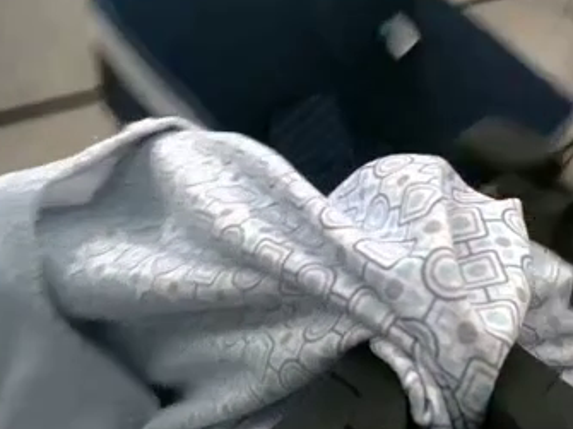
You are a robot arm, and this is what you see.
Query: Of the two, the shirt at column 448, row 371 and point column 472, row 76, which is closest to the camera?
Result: the shirt at column 448, row 371
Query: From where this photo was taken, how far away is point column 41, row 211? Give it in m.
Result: Depth: 0.123 m.
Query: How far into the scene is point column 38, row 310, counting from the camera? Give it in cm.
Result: Roughly 11.8 cm.
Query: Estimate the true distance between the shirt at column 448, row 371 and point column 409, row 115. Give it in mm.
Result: 642 mm or so.
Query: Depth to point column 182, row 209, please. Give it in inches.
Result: 4.0 in from the camera.
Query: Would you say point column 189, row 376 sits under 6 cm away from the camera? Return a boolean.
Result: false
